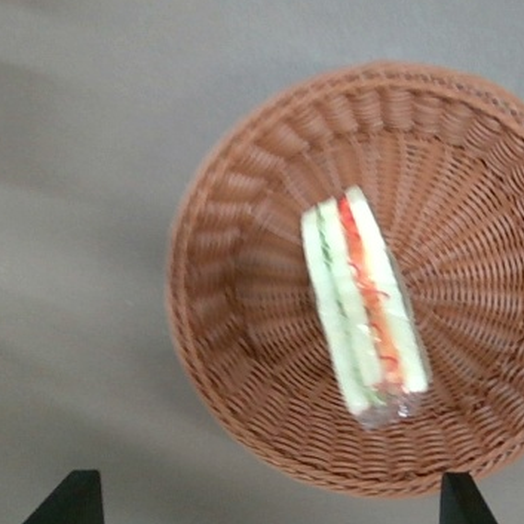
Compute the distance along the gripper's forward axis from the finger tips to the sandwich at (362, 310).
Looking down the gripper's axis, the fingertips are behind the sandwich at (362, 310) by 17.6 cm.

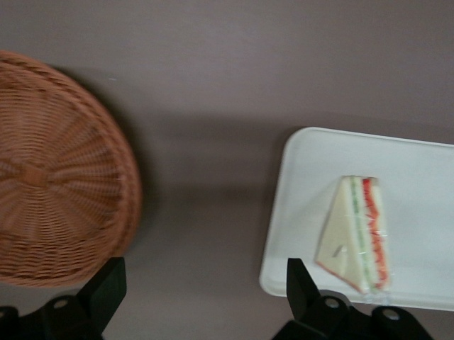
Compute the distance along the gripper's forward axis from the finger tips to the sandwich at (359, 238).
Looking down the gripper's axis, the fingertips are behind the sandwich at (359, 238) by 16.3 cm.

